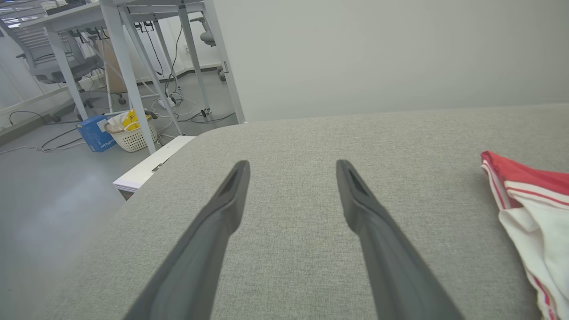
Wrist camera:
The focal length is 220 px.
farther-by the surface at (390, 35) vs the surface at (262, 217) = 11.5 in
nearest pick (the surface at (446, 136), the surface at (229, 302)) = the surface at (229, 302)
Euclidean the surface at (262, 217)–the surface at (446, 170) = 9.2 in
the surface at (446, 170) distance from viewpoint = 10.3 in
the surface at (306, 53)-the surface at (182, 104) closer to camera = the surface at (306, 53)
distance between the surface at (182, 104) and the surface at (446, 136) = 81.6 in
3D dist the surface at (390, 35) to the surface at (306, 53) = 8.6 in
